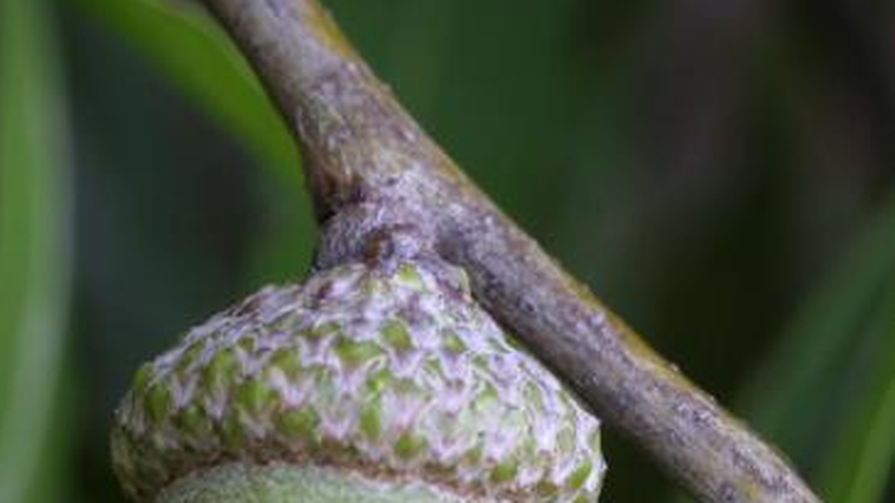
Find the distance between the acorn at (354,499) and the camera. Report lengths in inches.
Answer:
About 4.2 in.
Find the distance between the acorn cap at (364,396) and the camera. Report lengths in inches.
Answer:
About 4.2 in.
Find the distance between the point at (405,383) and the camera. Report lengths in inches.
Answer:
About 4.2 in.
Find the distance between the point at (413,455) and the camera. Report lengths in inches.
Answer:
About 4.2 in.
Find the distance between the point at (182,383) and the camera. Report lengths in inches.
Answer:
About 4.3 in.
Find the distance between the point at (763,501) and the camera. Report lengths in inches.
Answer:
About 4.1 in.
